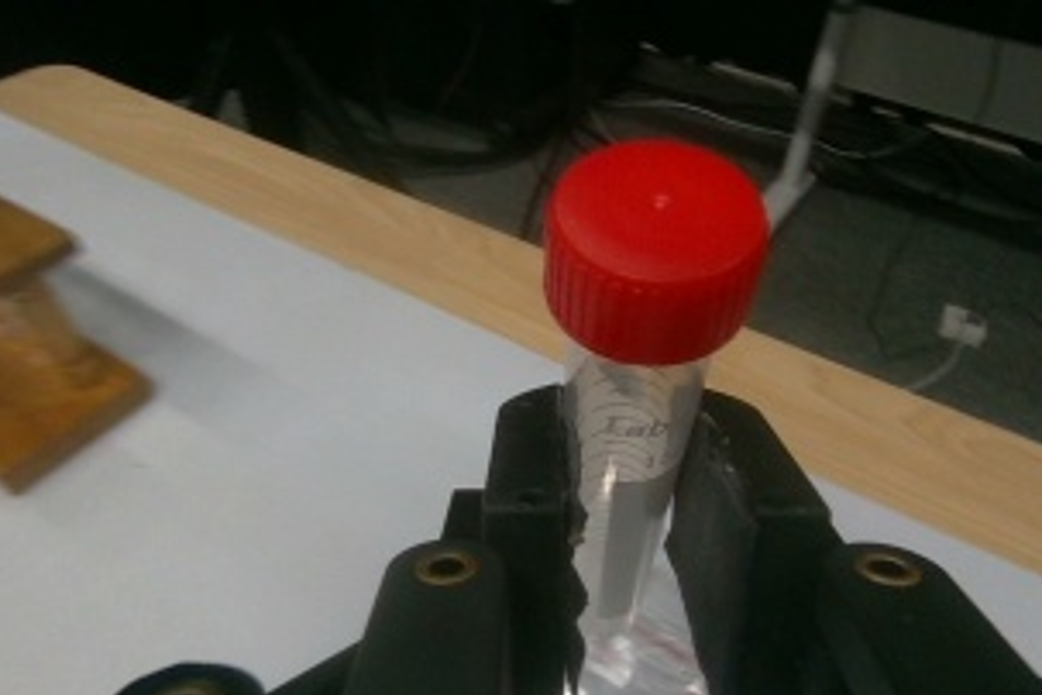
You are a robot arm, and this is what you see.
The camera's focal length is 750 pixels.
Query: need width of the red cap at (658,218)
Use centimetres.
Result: 1.7
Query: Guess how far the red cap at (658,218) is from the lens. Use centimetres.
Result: 5.9
